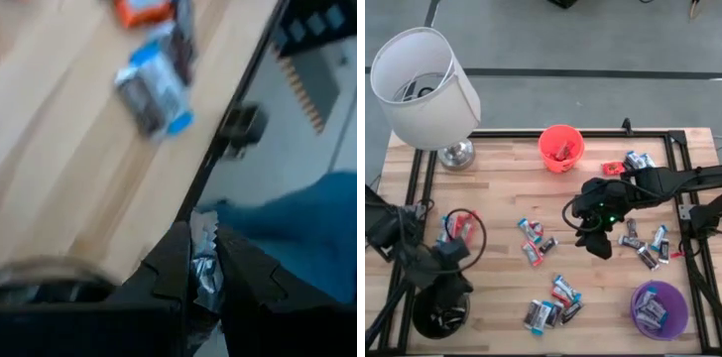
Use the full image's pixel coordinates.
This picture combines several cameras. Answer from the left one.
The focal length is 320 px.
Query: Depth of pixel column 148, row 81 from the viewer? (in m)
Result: approx. 0.334 metres
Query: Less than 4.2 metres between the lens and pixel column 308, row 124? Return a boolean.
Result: true
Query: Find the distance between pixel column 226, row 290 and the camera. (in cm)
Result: approx. 8.8 centimetres
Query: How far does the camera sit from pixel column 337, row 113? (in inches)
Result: approx. 90.2 inches
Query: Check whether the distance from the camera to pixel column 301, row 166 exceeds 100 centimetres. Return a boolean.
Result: true
